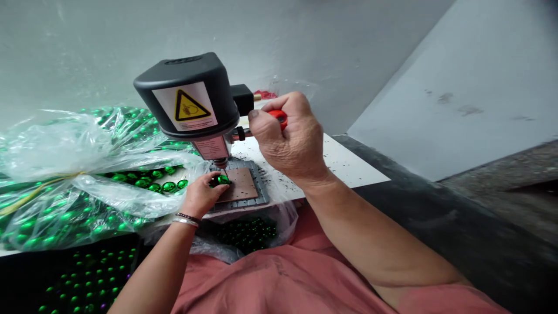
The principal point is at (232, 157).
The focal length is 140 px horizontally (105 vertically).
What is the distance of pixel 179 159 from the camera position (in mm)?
387

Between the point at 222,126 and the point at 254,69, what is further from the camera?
the point at 254,69

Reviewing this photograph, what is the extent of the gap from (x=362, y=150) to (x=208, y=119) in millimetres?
1672

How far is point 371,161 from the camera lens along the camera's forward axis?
3.848 feet

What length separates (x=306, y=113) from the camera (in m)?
0.12

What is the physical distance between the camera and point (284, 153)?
124 millimetres

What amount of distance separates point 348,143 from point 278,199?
4.971ft

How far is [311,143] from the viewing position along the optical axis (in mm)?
121

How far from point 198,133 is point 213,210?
275 millimetres

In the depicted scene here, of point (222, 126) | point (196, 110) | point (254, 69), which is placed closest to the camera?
point (196, 110)

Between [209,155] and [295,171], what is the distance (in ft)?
0.40

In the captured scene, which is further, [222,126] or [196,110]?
[222,126]

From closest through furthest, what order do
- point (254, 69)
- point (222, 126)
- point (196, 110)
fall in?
point (196, 110) → point (222, 126) → point (254, 69)

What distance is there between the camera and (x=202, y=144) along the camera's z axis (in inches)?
7.15

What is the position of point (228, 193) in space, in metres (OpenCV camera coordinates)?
(-0.010, 0.117, 0.332)

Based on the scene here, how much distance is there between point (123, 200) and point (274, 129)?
1.230 ft

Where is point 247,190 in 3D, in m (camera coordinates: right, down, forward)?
(0.037, 0.109, 0.329)

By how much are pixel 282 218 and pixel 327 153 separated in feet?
0.97

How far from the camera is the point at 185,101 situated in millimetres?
105

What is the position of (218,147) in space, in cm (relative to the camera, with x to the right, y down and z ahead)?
(-2.0, -1.8, 19.1)

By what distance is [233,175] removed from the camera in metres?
0.37

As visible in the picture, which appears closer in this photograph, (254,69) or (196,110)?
(196,110)

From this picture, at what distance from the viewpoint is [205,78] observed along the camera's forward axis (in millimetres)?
104
